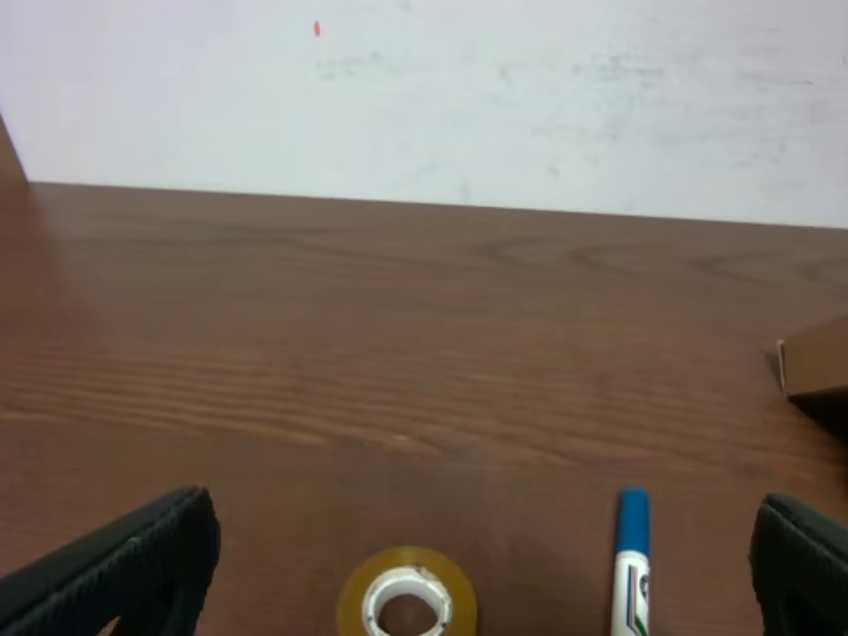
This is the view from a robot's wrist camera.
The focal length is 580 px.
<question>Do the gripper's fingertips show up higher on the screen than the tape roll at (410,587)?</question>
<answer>yes</answer>
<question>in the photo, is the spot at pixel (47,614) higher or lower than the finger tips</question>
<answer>lower</answer>
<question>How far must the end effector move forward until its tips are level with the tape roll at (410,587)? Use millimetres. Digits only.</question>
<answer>93</answer>
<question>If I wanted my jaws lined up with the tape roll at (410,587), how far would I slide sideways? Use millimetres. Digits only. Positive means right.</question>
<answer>-28</answer>
